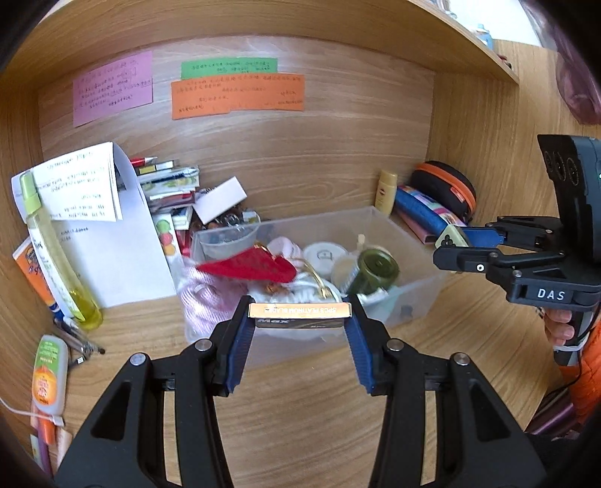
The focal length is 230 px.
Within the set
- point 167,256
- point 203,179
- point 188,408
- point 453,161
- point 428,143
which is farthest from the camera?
point 428,143

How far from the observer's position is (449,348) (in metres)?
0.210

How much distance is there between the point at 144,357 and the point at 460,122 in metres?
0.566

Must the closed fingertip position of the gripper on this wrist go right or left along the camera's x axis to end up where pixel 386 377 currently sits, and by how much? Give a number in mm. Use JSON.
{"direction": "right", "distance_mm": 30}

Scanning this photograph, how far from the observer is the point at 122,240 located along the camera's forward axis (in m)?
0.211

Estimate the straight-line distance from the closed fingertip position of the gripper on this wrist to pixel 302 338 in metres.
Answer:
0.075

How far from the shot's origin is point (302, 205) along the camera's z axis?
42.8 cm

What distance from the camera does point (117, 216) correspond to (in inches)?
6.05

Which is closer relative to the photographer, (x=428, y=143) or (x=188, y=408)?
(x=188, y=408)

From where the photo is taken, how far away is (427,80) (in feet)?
1.179

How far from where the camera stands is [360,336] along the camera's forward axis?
0.085 metres

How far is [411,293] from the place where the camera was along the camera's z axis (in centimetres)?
20.2

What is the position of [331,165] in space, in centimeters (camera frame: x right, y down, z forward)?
(5.7, -14.3, 40.7)

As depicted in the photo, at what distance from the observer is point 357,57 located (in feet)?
0.984

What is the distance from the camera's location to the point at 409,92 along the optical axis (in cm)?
36.9

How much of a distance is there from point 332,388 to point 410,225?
0.357 meters

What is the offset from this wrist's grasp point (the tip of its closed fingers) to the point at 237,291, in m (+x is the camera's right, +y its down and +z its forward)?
(-0.053, 0.007, 0.057)

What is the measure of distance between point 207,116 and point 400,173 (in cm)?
41.2

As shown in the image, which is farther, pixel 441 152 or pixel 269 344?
pixel 441 152

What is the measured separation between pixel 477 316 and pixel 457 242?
7.03 inches

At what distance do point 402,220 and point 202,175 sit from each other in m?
0.403

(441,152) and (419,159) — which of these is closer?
(441,152)

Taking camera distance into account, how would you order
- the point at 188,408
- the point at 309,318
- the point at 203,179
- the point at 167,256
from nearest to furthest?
the point at 188,408 < the point at 309,318 < the point at 167,256 < the point at 203,179

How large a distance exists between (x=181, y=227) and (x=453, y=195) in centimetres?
45.0

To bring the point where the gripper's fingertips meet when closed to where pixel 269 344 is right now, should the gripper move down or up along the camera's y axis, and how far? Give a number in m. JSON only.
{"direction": "down", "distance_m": 0.050}

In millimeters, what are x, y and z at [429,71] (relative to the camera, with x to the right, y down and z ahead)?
(287, -380, 346)

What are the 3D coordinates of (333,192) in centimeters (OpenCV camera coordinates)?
(6.4, -9.9, 44.0)
